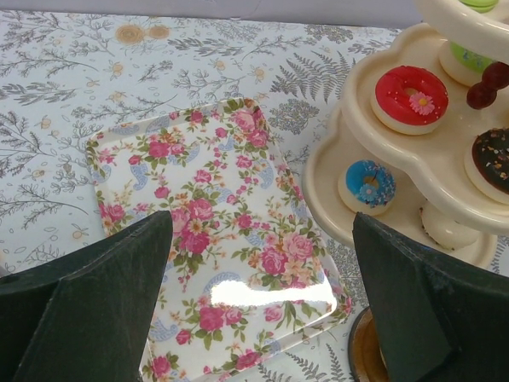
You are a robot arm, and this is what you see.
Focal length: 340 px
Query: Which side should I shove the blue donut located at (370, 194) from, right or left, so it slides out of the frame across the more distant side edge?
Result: right
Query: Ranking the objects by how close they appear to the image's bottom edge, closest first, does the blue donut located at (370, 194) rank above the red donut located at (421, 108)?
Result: yes
